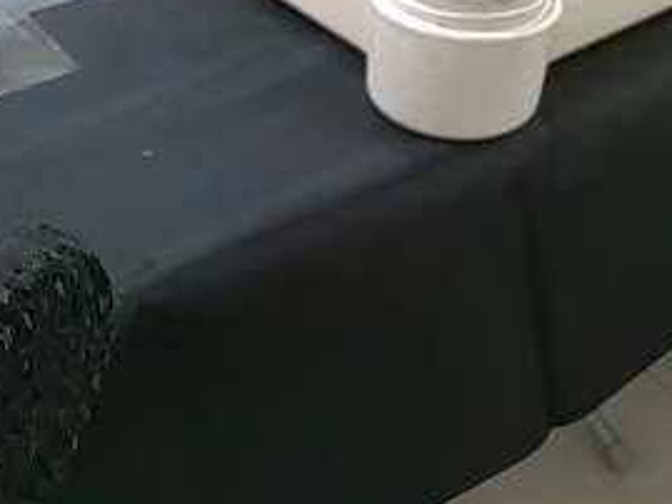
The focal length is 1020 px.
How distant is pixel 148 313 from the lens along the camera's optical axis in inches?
9.09

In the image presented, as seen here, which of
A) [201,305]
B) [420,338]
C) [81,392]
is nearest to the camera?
[81,392]

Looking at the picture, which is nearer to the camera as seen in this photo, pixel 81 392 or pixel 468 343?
pixel 81 392

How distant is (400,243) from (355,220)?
0.015 metres

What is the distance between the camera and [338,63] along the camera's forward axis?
31.6cm

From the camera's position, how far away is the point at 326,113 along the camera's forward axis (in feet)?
0.957

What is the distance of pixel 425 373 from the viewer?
28.9 centimetres

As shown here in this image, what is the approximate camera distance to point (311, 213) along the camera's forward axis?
25.6cm

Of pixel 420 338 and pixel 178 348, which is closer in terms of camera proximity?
pixel 178 348

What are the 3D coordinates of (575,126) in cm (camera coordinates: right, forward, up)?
(6.8, 29.0, 3.6)

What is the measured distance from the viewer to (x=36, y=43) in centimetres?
31.7

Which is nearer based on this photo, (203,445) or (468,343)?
(203,445)

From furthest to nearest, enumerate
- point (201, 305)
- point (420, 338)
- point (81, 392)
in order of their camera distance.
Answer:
point (420, 338) → point (201, 305) → point (81, 392)

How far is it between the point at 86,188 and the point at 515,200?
0.377ft

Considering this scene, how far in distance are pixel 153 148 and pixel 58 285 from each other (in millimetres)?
189

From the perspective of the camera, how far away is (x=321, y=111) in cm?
29.3

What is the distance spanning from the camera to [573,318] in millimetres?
316

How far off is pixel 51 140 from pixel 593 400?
0.616 ft

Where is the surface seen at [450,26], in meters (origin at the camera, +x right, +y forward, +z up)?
(0.029, 0.258, 0.058)

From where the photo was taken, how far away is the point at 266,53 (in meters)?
0.319

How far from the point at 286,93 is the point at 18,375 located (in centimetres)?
22.8

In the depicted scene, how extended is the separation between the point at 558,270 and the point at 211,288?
115 millimetres

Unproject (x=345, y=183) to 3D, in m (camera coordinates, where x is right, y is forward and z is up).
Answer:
(0.003, 0.267, 0.018)
